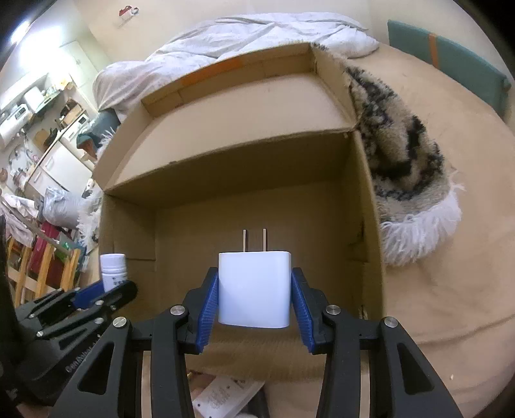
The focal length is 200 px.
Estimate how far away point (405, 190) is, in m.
0.199
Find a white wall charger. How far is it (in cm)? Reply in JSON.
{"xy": [254, 280], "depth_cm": 10.3}
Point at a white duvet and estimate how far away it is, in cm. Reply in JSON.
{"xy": [124, 83], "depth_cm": 35.0}
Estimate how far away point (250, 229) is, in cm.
23.6
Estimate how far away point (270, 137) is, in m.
0.138
